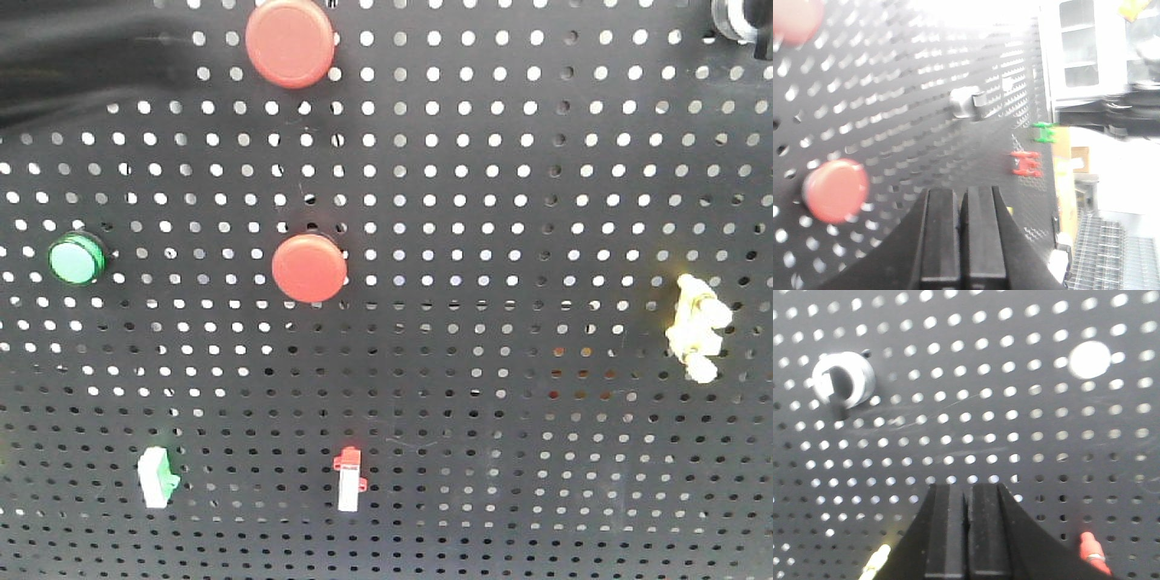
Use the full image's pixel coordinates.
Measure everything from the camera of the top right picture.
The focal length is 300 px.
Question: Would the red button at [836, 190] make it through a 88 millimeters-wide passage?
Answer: yes

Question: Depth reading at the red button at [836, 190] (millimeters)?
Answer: 182 millimeters

